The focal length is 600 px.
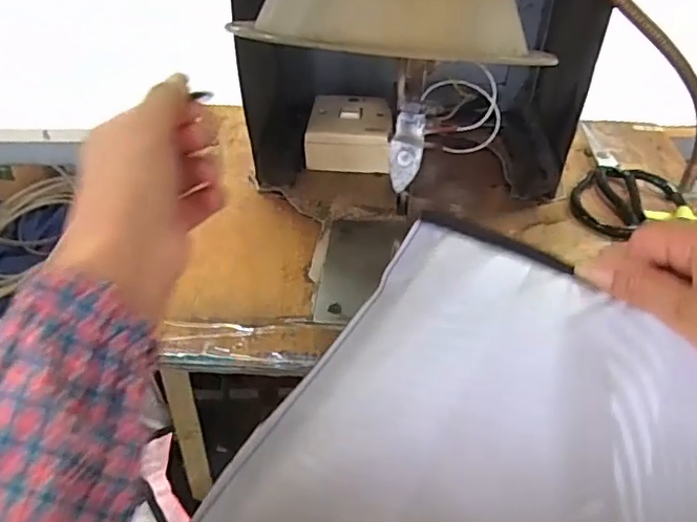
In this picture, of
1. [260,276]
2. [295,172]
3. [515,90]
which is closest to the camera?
[260,276]

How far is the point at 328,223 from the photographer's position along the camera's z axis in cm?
55.4

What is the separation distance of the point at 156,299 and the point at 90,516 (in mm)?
102

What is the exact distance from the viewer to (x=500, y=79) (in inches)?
26.89

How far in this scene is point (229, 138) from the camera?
685 mm

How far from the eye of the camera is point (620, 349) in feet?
0.955

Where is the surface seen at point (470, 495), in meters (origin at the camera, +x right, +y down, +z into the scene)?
(0.061, 0.117, 0.294)

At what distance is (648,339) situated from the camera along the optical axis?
29.3 cm

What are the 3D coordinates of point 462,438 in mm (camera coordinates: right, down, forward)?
(57, 89, 297)

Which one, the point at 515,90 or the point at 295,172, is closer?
the point at 295,172

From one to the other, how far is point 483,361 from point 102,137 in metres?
0.225

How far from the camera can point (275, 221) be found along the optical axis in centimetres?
56.0

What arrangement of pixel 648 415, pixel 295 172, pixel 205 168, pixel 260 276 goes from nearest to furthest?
pixel 648 415 → pixel 205 168 → pixel 260 276 → pixel 295 172

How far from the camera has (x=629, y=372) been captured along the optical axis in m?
0.286

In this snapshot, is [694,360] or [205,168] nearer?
[694,360]

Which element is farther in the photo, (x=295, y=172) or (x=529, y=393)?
(x=295, y=172)

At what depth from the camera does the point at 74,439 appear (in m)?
0.254

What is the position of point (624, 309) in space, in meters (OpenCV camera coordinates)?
(0.142, 0.025, 0.301)

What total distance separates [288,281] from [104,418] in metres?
0.239

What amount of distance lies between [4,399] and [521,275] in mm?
244

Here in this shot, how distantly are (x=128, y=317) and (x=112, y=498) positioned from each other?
0.083 meters

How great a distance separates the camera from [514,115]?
0.695 metres

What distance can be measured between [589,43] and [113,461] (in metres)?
0.473
